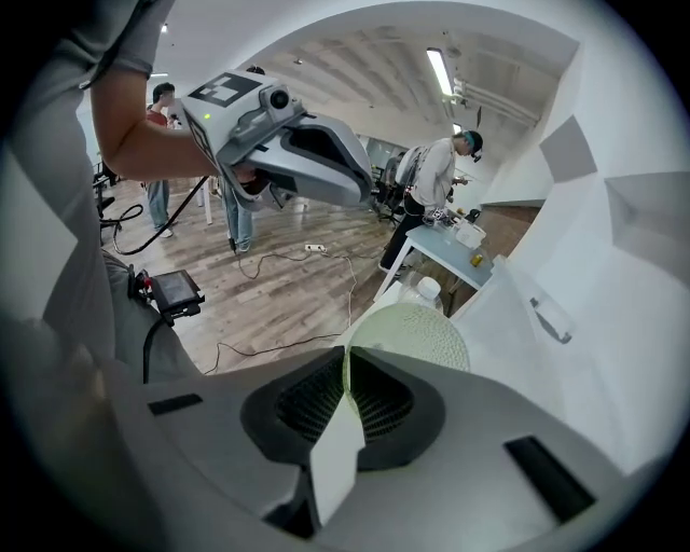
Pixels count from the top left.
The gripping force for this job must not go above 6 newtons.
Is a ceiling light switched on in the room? Yes, it's lit.
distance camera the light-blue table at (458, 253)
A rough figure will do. 1.1 meters
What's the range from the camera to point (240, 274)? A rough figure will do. 1.3 meters
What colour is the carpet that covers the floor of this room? No carpet; the floor is wood-look planks.
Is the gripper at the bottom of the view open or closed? Closed, on something thin.
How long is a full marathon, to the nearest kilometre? About 42 kilometres.
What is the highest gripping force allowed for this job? The highest gripping force allowed is 6 newtons.
